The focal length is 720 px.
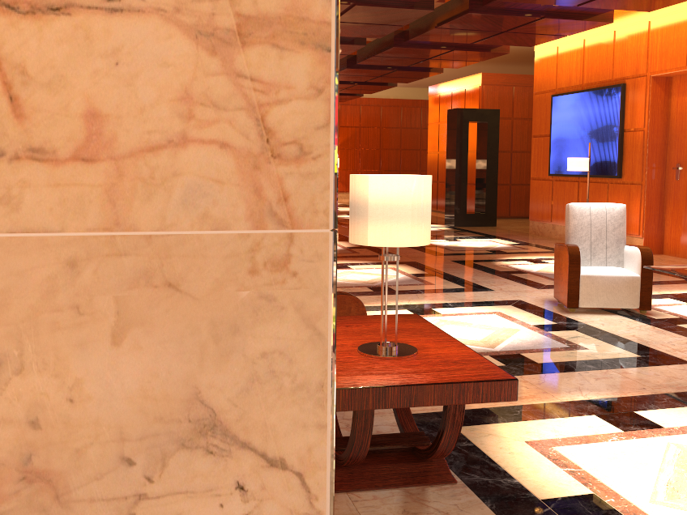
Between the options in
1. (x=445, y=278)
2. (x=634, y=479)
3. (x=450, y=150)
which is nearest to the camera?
(x=634, y=479)

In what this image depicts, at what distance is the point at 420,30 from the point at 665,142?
402 cm

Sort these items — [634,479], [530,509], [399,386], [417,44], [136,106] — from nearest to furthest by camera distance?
[136,106]
[399,386]
[530,509]
[634,479]
[417,44]

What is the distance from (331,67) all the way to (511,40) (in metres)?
10.8

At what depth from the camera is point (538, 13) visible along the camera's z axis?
9.49 metres

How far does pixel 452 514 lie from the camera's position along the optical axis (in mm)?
2762

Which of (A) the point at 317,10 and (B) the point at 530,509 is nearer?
(A) the point at 317,10

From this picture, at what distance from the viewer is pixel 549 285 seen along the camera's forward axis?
798cm

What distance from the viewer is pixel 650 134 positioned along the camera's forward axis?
1062cm

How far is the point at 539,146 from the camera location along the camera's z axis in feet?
44.0

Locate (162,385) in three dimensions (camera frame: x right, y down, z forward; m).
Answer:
(-0.32, 0.22, 1.25)

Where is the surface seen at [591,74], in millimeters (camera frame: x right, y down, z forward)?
(4093, -3027, 11808)

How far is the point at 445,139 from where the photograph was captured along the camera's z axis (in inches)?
754

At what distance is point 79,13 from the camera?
114 cm

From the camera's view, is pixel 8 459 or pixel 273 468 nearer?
pixel 8 459

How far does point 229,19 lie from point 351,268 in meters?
7.88

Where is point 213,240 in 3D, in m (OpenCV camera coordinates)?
(-0.23, -0.03, 1.24)

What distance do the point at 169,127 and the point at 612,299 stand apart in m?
5.94

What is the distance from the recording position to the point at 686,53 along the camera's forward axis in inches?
385

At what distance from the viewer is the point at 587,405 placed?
4033 mm

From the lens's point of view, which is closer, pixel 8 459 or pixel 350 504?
pixel 8 459

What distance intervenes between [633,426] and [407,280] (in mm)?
4550

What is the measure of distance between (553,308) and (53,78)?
6130 millimetres
